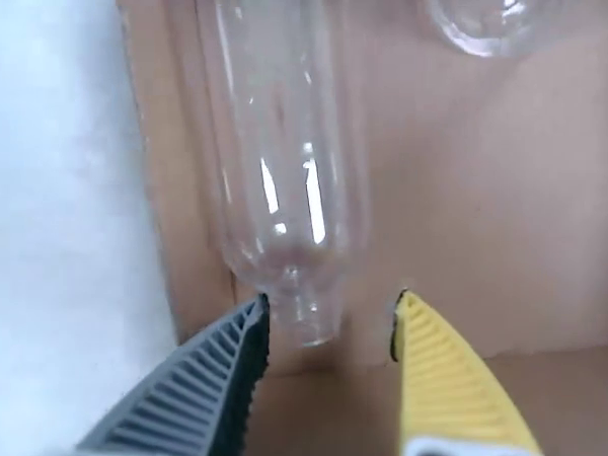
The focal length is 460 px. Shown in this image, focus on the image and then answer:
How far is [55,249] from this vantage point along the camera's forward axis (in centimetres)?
15.8

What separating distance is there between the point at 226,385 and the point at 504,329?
113 millimetres

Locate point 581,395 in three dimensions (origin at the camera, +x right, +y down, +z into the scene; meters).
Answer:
(0.085, 0.051, 0.140)

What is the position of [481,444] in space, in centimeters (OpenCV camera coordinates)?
(3.0, 3.6, 7.7)

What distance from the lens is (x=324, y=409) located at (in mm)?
146

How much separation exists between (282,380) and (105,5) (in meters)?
0.137

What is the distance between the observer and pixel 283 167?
152 mm

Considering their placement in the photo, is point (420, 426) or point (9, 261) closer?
point (420, 426)

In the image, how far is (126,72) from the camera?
14.8 centimetres

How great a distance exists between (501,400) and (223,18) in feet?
0.424

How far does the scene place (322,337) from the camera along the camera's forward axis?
164 millimetres

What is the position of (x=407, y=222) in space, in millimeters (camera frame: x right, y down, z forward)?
(36, -2, 157)

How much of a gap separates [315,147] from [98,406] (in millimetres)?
124

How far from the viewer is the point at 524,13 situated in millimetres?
144

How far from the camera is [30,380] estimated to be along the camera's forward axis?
16.6 centimetres

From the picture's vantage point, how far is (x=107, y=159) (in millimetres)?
153

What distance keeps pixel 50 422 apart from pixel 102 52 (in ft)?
0.438

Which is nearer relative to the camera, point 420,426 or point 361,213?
point 420,426

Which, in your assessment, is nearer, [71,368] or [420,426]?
[420,426]

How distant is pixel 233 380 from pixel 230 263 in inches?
2.32

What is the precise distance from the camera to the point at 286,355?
0.543ft
